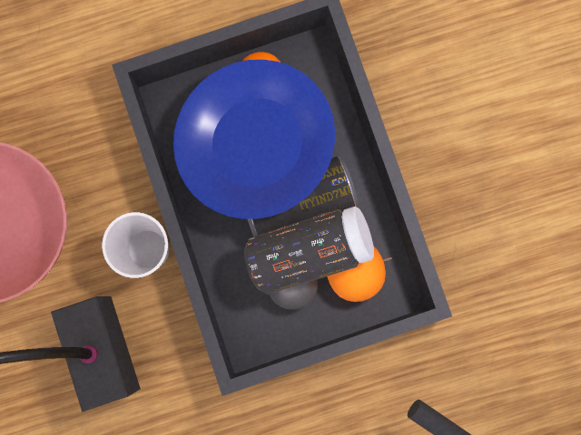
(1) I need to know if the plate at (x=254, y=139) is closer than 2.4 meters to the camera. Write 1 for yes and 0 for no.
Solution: 1
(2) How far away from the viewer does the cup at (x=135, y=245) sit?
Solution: 1.066 meters or so.
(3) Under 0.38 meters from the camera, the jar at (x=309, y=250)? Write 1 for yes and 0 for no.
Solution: 0
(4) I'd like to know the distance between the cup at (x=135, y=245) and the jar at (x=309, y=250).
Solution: Around 0.233 meters.
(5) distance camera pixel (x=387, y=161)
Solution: Around 1.002 meters.
